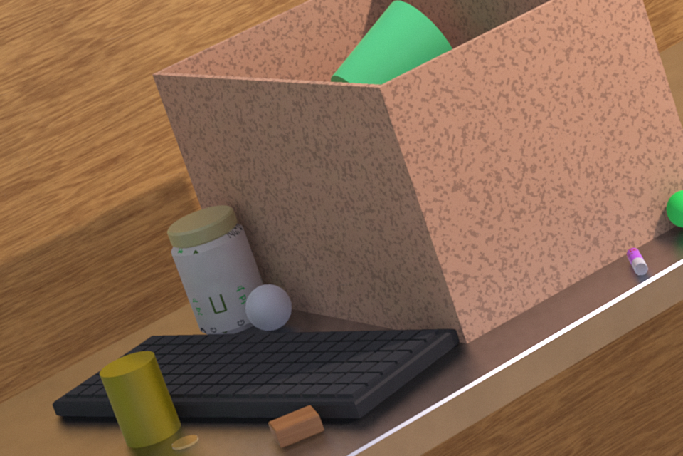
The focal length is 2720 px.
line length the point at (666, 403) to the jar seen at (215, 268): 3.0 feet
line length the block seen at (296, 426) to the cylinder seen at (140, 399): 0.5 feet
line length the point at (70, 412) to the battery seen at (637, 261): 1.6 feet
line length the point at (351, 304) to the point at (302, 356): 0.3 feet
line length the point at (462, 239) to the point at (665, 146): 0.7 feet
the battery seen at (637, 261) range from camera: 7.1 feet
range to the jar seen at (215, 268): 7.7 feet
